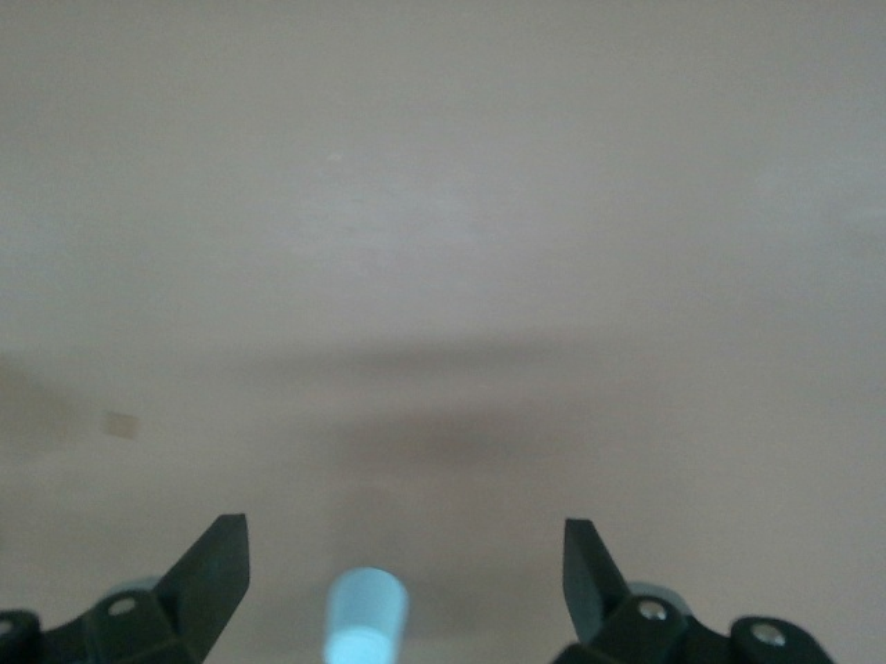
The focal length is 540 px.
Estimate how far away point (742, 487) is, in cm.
55.6
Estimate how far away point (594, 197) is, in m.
0.514
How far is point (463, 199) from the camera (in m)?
0.506
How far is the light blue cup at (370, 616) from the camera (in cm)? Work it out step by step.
Actual span ≈ 7.6 cm
Endpoints: (326, 614), (405, 619)
Span in the image = √((405 − 326)² + (619 − 614)²) = 79 px
Depth = focal length × actual span ÷ span in the image = 540 × 7.6 ÷ 79 = 51.9 cm
